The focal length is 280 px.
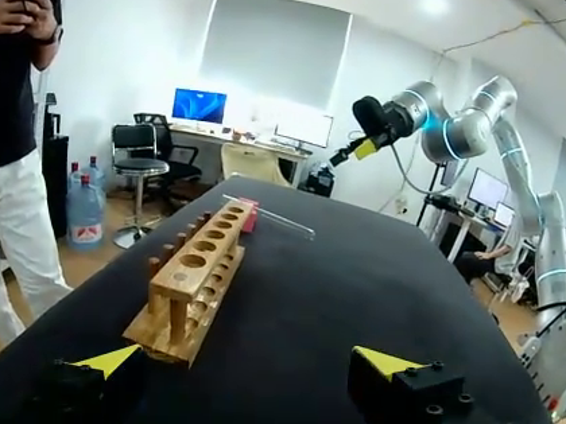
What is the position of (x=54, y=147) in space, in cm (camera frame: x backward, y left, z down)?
(-132.1, 139.3, -46.3)

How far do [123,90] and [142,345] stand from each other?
8.525 feet

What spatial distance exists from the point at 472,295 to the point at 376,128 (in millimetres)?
441

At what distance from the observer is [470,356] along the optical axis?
0.321 metres

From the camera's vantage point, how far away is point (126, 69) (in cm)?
202.7

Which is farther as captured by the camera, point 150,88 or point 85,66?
point 150,88

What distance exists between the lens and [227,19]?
2.547 m

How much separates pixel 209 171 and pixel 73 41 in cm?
184.7

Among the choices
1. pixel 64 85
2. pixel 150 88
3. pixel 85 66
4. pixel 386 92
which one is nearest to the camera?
pixel 64 85

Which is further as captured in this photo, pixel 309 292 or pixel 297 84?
pixel 297 84

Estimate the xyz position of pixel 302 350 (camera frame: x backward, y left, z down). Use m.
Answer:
(-0.273, -0.024, 0.144)

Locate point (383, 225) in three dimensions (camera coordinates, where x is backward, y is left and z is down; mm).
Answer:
(-862, -319, 36)

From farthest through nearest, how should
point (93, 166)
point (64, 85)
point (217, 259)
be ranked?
point (93, 166), point (64, 85), point (217, 259)

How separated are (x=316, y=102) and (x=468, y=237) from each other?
2.065 m

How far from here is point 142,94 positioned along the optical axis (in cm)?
235.9

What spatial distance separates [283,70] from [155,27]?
136.4 cm

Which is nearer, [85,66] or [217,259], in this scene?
[217,259]

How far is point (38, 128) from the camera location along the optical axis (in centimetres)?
101.1

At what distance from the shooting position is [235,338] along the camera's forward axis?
0.265 metres

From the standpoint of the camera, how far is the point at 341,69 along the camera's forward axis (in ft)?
8.729

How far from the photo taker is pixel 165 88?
8.676ft

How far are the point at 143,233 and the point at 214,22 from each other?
2395mm

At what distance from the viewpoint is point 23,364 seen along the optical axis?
5.35 inches
